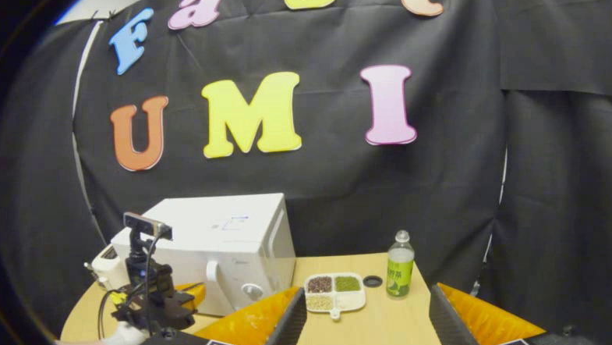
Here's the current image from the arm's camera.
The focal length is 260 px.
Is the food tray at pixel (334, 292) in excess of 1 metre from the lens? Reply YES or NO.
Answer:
NO
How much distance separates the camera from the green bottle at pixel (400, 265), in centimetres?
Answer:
About 48.0 centimetres
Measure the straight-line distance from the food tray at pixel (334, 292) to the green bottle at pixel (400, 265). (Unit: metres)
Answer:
About 0.203 metres
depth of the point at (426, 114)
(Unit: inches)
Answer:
About 28.8 inches
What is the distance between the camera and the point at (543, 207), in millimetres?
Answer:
About 486 millimetres
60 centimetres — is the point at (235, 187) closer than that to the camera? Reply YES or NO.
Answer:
NO
